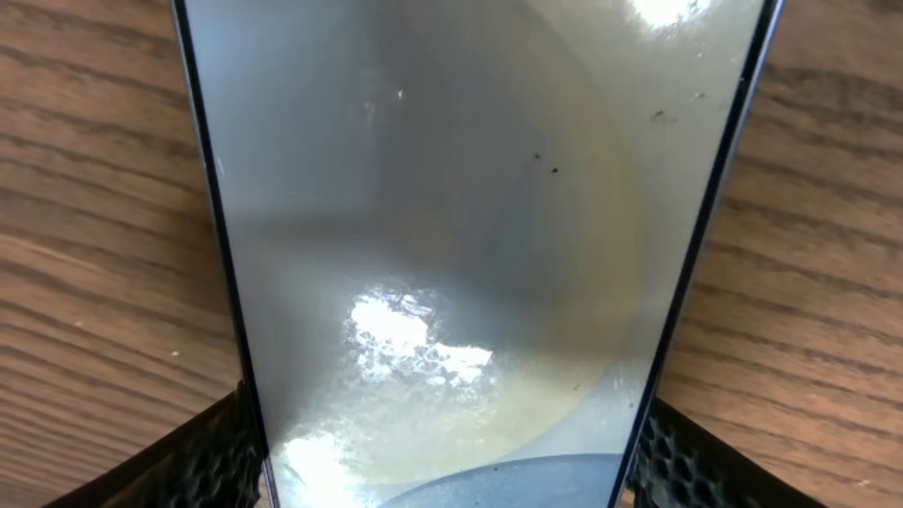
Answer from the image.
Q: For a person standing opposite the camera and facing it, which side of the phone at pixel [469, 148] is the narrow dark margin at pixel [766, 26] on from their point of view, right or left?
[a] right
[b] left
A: [b]
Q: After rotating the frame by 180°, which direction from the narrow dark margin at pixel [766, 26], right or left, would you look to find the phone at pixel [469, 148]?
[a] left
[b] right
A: [b]
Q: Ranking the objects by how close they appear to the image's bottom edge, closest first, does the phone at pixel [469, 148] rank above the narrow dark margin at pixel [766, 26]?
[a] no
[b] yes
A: [b]
